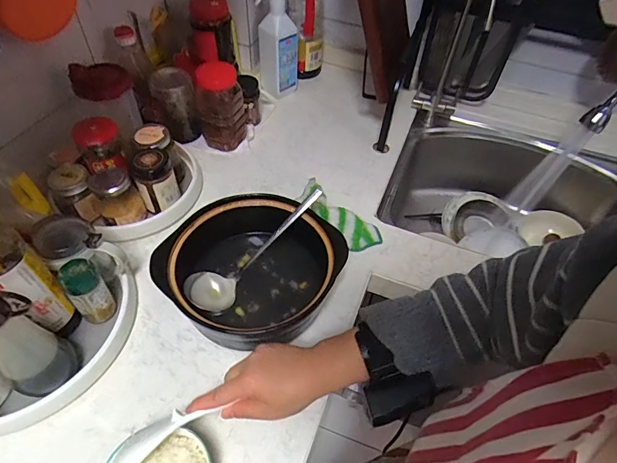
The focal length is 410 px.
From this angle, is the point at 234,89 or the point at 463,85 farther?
the point at 463,85

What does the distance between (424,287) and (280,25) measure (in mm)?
598

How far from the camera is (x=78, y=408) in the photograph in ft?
1.68

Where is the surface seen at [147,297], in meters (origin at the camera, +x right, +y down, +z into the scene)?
(-0.234, 0.096, 0.609)

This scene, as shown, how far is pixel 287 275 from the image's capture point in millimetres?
628

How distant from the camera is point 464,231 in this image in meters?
0.98

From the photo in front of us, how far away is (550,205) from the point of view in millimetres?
933

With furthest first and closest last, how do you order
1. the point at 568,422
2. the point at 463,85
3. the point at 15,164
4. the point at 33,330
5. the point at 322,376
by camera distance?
the point at 463,85 → the point at 15,164 → the point at 33,330 → the point at 322,376 → the point at 568,422

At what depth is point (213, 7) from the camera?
0.78 m

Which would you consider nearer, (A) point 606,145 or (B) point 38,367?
(B) point 38,367

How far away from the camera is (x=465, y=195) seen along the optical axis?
982 mm

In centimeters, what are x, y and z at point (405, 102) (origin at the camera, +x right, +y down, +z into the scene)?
(22.9, -30.4, 96.7)

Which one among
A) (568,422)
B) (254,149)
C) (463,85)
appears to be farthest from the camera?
(463,85)

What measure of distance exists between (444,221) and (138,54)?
2.456 feet

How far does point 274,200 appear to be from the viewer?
61.7 cm

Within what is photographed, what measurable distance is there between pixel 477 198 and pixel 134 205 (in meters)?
0.75

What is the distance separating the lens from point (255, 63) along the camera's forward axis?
0.93 metres

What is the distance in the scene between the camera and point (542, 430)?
0.697ft

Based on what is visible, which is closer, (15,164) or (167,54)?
(15,164)

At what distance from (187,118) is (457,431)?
0.73 metres

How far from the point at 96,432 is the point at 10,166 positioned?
421 millimetres

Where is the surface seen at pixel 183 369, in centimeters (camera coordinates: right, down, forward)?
(-16.3, 18.1, 54.5)

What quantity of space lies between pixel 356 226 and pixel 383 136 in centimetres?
26.1
